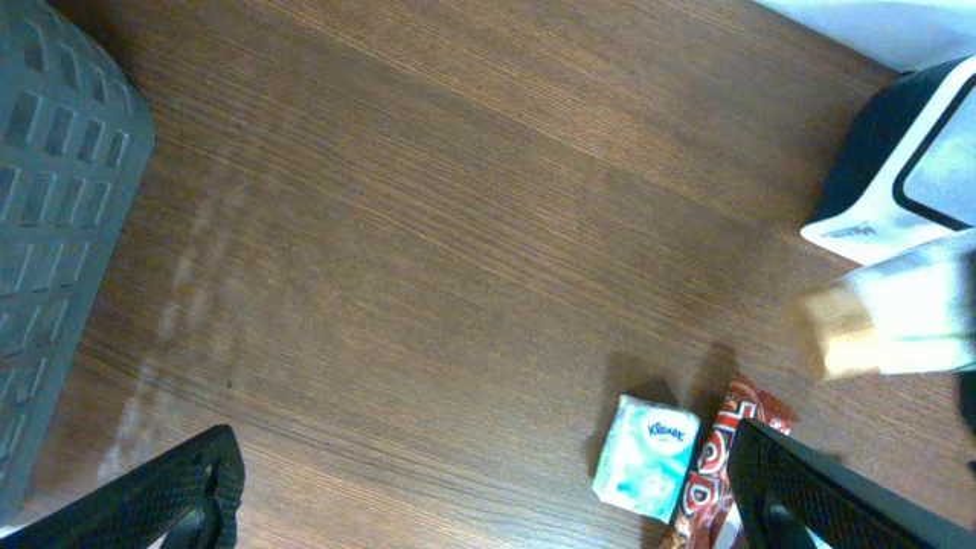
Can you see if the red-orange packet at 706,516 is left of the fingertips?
No.
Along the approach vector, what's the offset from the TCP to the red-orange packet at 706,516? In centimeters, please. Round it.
16 cm.
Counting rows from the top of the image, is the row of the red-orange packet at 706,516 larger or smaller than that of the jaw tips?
Larger.
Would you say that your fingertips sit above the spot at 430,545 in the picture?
Yes.
